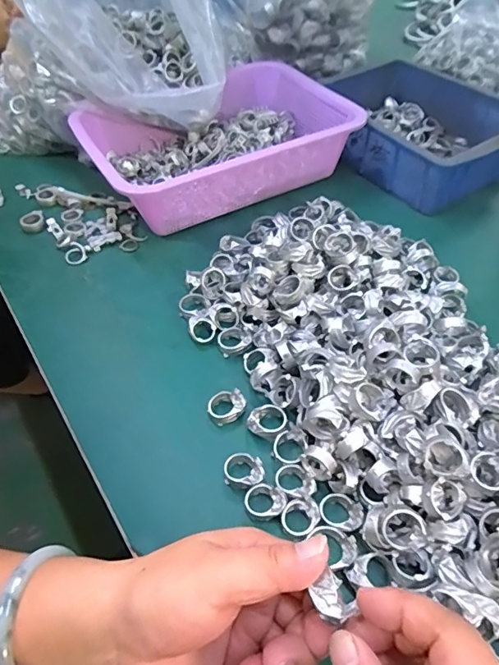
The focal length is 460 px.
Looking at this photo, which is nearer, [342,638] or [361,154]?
[342,638]

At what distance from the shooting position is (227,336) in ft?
1.36

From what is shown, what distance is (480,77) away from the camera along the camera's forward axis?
593 millimetres

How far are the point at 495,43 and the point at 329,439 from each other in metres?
0.63

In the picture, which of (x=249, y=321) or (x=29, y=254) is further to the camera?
(x=29, y=254)

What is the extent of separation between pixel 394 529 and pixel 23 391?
109.5 cm

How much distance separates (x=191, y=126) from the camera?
566 mm

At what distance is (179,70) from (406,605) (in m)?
0.61

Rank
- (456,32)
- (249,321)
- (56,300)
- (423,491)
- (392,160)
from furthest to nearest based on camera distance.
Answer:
(456,32) > (392,160) > (56,300) > (249,321) > (423,491)

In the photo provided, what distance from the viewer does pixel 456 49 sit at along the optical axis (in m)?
0.61

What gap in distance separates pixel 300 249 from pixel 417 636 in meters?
0.30

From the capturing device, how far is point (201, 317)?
42.0cm

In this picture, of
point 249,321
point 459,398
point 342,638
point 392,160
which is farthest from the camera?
point 392,160

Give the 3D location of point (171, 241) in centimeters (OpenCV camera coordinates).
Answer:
(-8.7, -10.1, 51.7)

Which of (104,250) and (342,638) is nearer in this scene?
(342,638)

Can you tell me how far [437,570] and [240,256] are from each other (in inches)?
12.25

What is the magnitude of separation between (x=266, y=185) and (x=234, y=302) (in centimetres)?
18.9

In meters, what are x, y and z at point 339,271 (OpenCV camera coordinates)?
(0.081, -0.055, 0.418)

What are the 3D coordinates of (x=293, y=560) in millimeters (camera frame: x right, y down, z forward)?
(19, 100, 203)

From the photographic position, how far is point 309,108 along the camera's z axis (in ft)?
1.91

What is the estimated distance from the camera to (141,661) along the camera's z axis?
20.5cm

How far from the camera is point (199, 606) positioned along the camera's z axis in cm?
19.6

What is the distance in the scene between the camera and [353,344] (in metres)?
0.36
